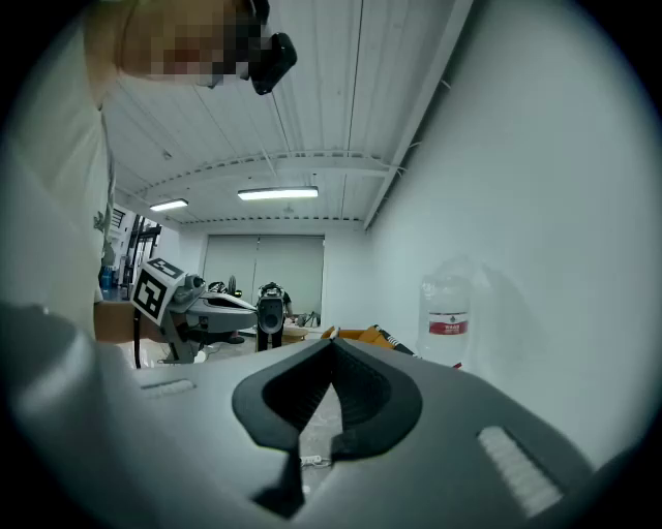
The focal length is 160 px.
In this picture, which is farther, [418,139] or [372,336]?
[372,336]

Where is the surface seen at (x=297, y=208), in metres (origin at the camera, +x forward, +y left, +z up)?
(2.988, 0.719, 1.029)

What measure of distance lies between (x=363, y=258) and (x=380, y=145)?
2.224 m

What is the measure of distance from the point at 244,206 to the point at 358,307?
3.106m

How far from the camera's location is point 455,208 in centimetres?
83.2

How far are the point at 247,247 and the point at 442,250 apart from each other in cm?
392.0

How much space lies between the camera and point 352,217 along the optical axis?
3.315 meters

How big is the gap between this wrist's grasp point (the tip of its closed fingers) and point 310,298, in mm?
3387

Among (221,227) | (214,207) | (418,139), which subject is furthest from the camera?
(221,227)

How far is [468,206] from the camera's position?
71.9 cm

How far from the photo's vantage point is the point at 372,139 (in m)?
1.391

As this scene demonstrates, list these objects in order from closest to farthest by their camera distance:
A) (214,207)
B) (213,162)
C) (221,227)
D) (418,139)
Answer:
(418,139) → (213,162) → (214,207) → (221,227)

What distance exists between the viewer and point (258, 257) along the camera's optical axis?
3.550m

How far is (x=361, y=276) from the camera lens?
321.8 cm

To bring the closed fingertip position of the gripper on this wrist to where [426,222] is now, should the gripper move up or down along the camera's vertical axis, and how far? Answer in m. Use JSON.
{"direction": "up", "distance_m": 0.370}

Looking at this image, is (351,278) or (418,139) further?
(351,278)

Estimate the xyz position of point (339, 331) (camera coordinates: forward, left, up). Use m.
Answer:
(2.479, -0.106, -1.199)

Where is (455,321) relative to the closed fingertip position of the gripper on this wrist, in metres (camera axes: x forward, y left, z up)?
(0.447, -0.539, -0.219)

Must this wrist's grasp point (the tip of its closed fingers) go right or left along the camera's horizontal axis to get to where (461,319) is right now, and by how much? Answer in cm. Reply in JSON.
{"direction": "right", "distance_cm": 57.5}

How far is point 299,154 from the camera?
163.3 cm

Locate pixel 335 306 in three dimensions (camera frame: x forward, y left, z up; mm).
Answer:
(3133, -45, -961)

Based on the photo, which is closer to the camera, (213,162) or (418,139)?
(418,139)

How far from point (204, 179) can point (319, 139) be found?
5.590ft

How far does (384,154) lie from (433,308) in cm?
174.2

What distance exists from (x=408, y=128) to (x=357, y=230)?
2447 millimetres

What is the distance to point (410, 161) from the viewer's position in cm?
140.9

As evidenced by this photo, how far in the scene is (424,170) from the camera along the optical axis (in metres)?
1.159
